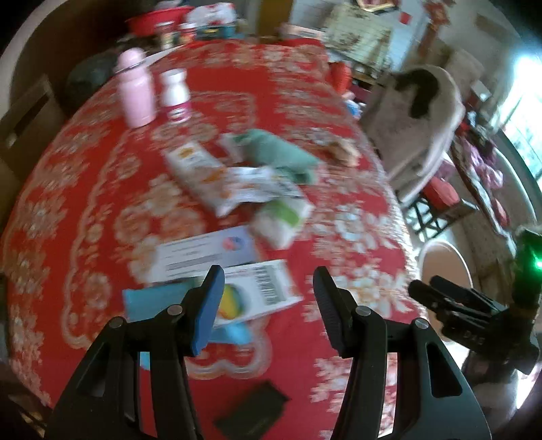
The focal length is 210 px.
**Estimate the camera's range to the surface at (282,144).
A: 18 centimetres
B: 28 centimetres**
B

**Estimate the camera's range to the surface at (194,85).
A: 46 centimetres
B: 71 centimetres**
A

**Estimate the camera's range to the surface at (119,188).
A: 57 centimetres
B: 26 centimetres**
B

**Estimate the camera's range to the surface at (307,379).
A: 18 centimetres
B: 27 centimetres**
A

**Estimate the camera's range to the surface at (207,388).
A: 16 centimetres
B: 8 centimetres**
A

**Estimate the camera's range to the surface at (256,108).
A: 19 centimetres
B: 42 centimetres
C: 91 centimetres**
B

